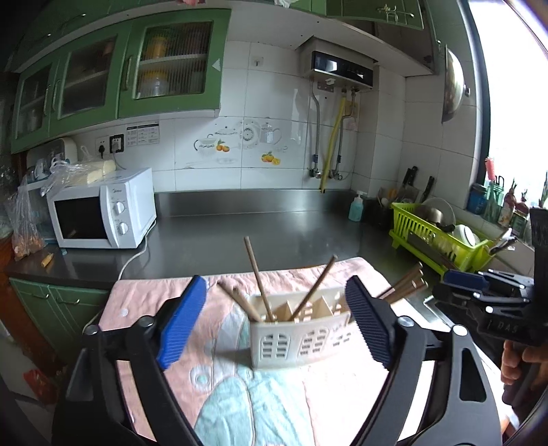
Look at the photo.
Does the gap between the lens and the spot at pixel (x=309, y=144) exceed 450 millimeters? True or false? True
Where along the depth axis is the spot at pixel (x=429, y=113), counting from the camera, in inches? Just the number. 31.0
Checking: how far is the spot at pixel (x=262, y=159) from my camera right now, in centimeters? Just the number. 101.7
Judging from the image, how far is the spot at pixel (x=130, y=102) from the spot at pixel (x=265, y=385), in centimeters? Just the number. 83.4
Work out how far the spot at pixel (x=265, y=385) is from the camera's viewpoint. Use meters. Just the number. 0.281
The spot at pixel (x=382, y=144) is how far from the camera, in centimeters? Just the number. 99.1
